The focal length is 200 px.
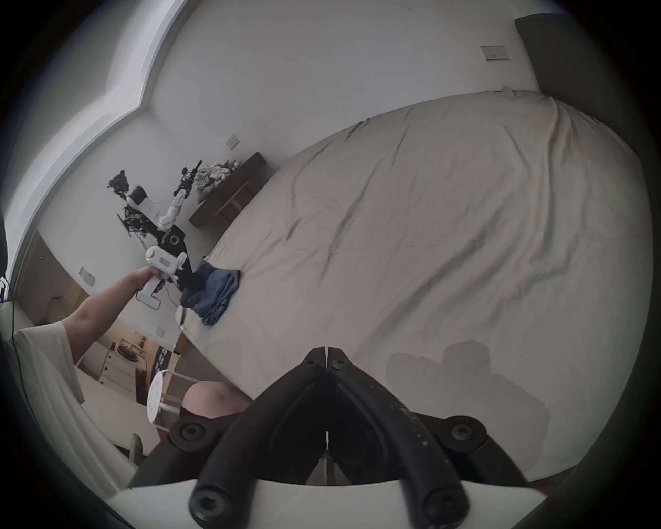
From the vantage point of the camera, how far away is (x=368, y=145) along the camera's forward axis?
0.697 m

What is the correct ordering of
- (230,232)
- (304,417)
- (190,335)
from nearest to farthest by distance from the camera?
1. (304,417)
2. (190,335)
3. (230,232)

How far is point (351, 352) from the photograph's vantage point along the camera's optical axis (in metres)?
0.234

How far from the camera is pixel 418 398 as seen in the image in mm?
158

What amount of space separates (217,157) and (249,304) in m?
2.032

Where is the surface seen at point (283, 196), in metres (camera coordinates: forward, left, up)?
(0.823, 0.210, 0.306)

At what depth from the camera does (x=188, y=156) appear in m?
1.713

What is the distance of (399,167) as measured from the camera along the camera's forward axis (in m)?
0.452

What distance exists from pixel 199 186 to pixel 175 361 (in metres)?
1.933

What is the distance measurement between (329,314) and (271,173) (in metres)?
1.813

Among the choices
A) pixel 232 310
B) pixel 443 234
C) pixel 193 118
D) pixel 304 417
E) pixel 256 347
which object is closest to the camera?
pixel 304 417

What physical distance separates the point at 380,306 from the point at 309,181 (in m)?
0.667

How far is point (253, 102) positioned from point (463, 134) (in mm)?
1521

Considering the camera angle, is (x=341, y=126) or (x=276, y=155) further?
(x=276, y=155)

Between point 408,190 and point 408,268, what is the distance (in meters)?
0.200

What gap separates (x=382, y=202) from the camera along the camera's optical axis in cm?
39.7

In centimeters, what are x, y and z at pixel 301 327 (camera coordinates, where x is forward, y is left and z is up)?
(30.5, 4.7, -10.1)

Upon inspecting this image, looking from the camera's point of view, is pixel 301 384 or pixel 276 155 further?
pixel 276 155

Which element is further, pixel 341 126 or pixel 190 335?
pixel 341 126

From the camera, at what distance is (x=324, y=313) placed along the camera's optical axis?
299 mm

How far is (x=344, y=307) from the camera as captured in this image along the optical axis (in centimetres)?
28.6

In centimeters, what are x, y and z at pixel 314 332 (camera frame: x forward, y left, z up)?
(28.5, 2.4, -10.2)

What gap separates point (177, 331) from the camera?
1.630m
